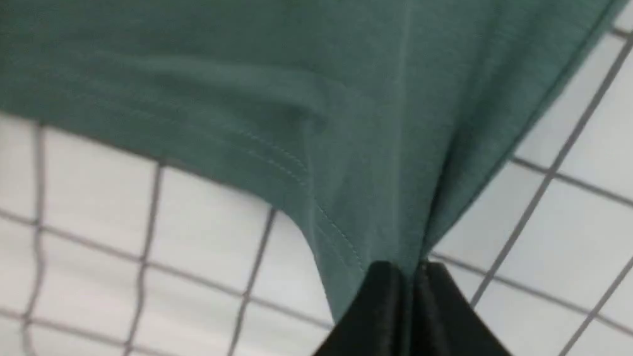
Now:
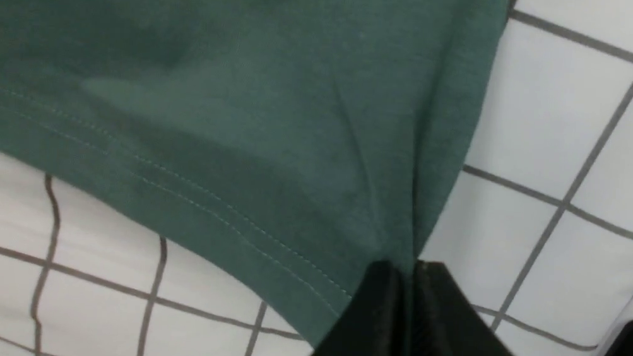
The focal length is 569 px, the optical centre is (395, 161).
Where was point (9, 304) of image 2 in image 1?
out of view
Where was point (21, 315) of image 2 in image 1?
out of view
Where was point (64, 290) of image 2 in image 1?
out of view
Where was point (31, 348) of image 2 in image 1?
out of view
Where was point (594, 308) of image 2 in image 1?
out of view
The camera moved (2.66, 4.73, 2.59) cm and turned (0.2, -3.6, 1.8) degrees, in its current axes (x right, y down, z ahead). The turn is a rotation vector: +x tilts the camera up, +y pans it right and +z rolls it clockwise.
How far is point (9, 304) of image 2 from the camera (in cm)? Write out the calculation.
In image 1: out of view, so can't triangulate
Depth ≈ 21.9 cm
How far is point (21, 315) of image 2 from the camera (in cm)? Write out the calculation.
In image 1: out of view, so can't triangulate
Depth ≈ 22.1 cm
